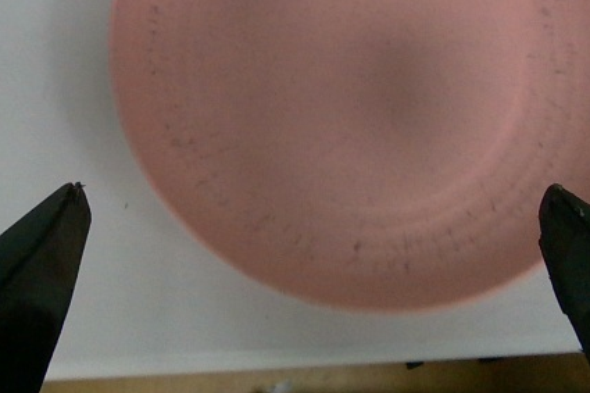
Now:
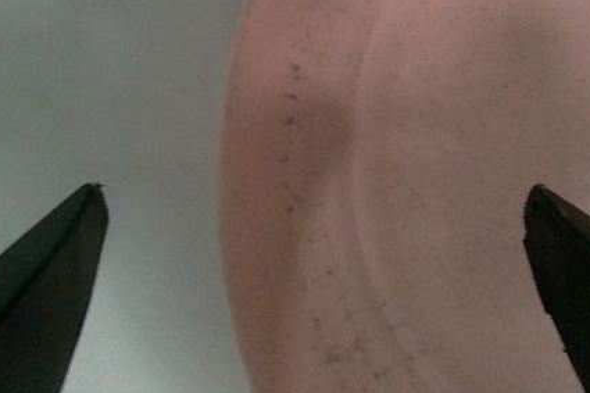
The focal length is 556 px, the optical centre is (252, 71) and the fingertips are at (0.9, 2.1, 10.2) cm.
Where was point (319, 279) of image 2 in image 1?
[169, 109]
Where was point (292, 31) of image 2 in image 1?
out of view
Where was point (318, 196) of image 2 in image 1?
[168, 68]
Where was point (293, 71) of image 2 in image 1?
[154, 9]
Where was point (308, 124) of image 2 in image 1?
[164, 35]
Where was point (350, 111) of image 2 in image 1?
[187, 30]
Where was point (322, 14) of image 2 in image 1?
out of view
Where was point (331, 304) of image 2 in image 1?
[176, 121]
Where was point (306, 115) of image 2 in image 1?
[161, 30]
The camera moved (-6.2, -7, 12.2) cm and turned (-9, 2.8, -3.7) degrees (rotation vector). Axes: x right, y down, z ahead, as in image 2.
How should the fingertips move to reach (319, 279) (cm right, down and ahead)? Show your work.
Match in image 1: (169, 109)
Lens distortion: small
Without the rotation = (169, 109) rotated by (9, -2.8, 3.7) degrees = (141, 15)
Disparity in y = 15 - 279 = -264 px
Pixels from centre = 15 - 71 = -56 px
Depth = (focal length × move down - pixels from centre × move ahead) / disparity = (556 × (-7) - (-56) × 12.2) / (-264) = (-3892 - (-683.2)) / (-264) = -3208.8 / (-264) = 12.2 cm
Right of the camera = (x - centre x) × depth / focal length = (319 - 252) × 12.2 / 556 = 1.5 cm
Down from the camera = (y - centre y) × depth / focal length = (279 - 71) × 12.2 / 556 = 4.6 cm
Offset = (right, down, depth) - fingertips = (1.5, 4.6, 12.2) - (0.9, 2.1, 10.2) = (0.6, 2.5, 2.0) cm
If I closed now, would that point be between the fingertips? no
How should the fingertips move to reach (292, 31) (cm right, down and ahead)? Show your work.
Match in image 1: out of view, so can't triangulate
Estimated depth ≈ 11.6 cm
Right of the camera = (x - centre x) × depth / focal length = (292 - 252) × 11.6 / 556 = 0.8 cm
Down from the camera = (y - centre y) × depth / focal length = (31 - 71) × 11.6 / 556 = -0.8 cm
Offset = (right, down, depth) - fingertips = (0.8, -0.8, 11.6) - (0.9, 2.1, 10.2) = (-0.1, -2.9, 1.4) cm
If I closed now, would that point be between the fingertips? no
